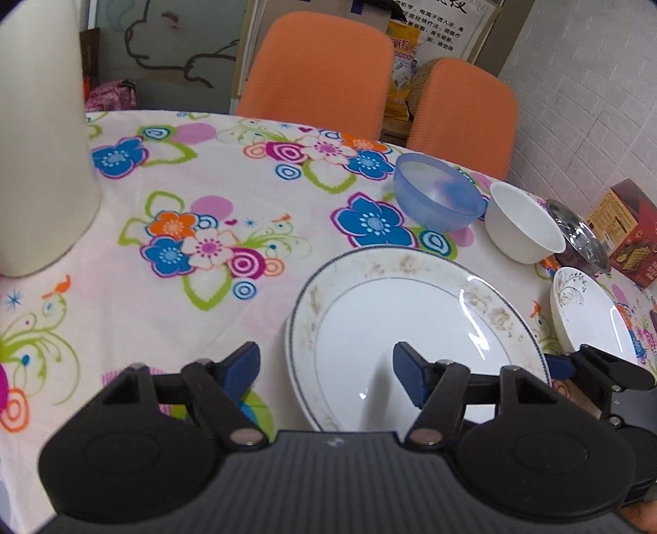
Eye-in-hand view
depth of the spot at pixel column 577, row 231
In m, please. It's roughly 0.371m from the lens.
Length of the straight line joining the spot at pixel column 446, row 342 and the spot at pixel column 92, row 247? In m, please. Around 0.258m, point to point.
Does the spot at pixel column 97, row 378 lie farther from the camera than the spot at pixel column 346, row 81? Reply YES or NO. NO
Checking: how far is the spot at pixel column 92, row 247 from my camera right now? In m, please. Its depth is about 0.172m.
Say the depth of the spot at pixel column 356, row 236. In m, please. Estimated at 0.258m.
